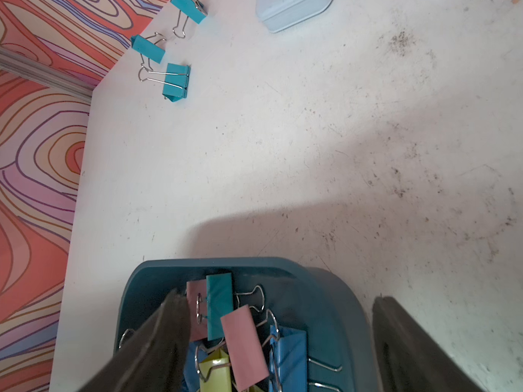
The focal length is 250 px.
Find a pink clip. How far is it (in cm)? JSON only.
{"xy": [250, 371], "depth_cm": 20.0}
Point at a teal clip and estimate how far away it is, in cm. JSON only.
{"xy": [220, 303], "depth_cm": 24.3}
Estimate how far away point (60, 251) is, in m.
0.59
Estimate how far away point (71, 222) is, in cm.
62.9
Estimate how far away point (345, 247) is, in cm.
20.3
